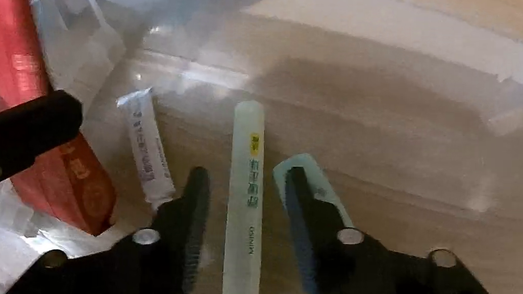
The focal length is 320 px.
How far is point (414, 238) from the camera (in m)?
0.130
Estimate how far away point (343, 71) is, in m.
0.158
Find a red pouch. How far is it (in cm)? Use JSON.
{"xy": [5, 68], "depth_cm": 9.7}
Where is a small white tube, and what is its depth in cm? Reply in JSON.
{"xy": [148, 149], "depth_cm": 17.1}
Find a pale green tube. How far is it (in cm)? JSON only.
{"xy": [245, 211], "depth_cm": 13.3}
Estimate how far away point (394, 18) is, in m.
0.119
